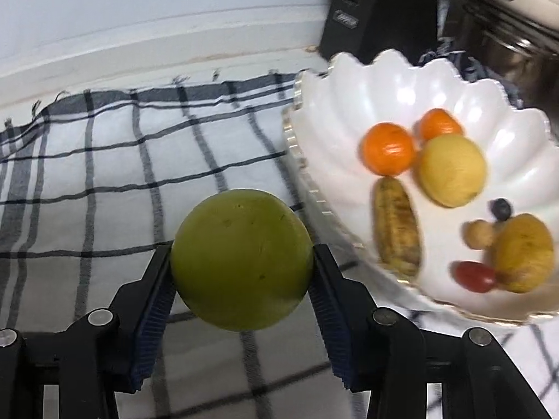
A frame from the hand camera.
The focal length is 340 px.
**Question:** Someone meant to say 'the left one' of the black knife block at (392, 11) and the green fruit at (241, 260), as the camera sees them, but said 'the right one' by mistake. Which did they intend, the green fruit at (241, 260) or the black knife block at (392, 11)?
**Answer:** the green fruit

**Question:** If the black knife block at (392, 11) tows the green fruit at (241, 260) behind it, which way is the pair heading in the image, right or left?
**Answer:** right

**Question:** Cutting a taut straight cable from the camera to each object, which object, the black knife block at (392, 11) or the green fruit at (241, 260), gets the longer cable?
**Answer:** the black knife block

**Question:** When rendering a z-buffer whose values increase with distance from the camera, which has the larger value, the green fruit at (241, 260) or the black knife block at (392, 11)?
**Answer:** the black knife block

